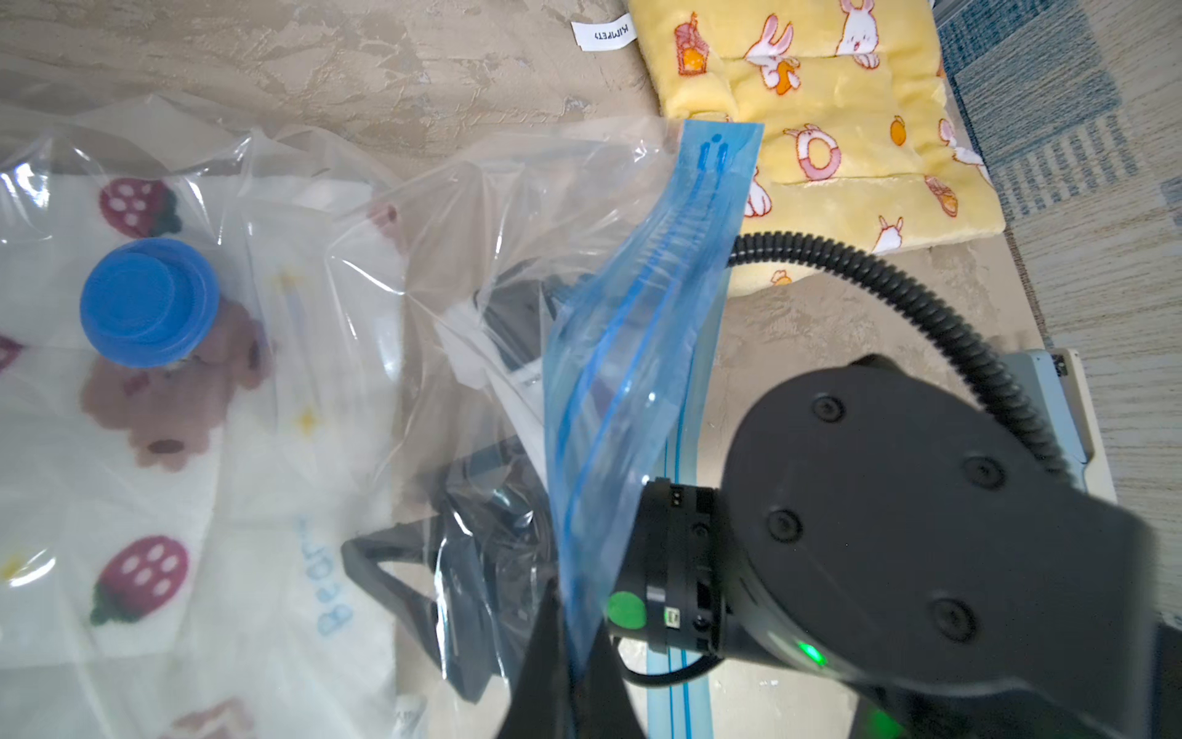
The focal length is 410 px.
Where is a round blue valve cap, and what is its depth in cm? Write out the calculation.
Location: (149, 290)
Opposite edges: (139, 240), (160, 365)
Size in the image = √((160 - 139)² + (365 - 240)²) = 127 px
Actual size ≈ 5.2 cm
Depth = focal length · actual size / size in the image = 410 · 5.2 / 127 = 16.8 cm
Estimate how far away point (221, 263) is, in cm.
21.6
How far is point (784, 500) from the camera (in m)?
0.089
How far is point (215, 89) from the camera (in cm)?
23.8
